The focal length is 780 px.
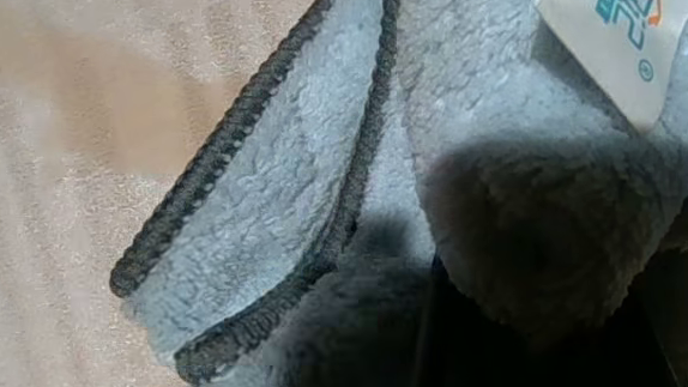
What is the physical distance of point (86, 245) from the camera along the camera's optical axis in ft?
0.477

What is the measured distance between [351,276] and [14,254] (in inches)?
2.66

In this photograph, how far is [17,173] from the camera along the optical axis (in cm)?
14.8

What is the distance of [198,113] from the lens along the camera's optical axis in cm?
14.7

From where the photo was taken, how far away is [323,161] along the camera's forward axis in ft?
0.367

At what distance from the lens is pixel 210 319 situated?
117mm

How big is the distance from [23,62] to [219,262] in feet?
0.205

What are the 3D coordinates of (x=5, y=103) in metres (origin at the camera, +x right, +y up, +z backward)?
(-0.059, 0.015, -0.150)

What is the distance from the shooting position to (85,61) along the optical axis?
150mm

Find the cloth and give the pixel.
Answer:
[526,68]

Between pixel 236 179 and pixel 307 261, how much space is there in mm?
15

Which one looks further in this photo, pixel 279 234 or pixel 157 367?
pixel 157 367

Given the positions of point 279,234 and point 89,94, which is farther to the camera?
point 89,94

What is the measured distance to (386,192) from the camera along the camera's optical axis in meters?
0.113

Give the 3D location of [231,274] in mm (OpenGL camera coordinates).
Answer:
(-16, -12, -115)

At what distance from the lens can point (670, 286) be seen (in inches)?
4.43
